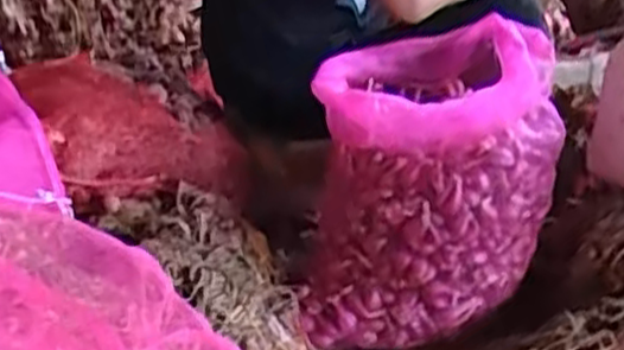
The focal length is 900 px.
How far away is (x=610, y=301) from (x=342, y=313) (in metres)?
0.35

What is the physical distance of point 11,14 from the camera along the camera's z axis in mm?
1867

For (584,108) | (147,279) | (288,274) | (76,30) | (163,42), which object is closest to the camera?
(147,279)

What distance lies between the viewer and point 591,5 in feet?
5.98

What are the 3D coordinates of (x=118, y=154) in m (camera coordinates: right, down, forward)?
(-0.304, -0.032, 1.401)

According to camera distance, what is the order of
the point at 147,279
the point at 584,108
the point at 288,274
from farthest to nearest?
1. the point at 584,108
2. the point at 288,274
3. the point at 147,279

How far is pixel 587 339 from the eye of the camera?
3.812 feet

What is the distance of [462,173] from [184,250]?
1.337 ft

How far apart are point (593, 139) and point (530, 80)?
260mm

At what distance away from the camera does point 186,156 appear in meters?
1.50

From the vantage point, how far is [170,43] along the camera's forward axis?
209.4cm

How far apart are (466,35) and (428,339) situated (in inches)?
19.16

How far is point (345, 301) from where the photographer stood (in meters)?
1.29

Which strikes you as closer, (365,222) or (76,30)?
(365,222)

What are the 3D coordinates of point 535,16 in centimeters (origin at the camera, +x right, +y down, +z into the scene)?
(37.1, -26.4, 153.1)

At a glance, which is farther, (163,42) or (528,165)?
(163,42)

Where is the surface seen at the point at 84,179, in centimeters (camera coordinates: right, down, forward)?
(-34.5, 0.7, 135.5)

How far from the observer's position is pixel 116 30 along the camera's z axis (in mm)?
2027

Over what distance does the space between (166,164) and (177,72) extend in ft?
1.10

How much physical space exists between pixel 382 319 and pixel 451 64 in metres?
0.46

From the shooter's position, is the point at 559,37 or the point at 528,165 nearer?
the point at 528,165

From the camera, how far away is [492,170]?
121.9 cm

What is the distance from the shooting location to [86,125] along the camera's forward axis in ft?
4.57
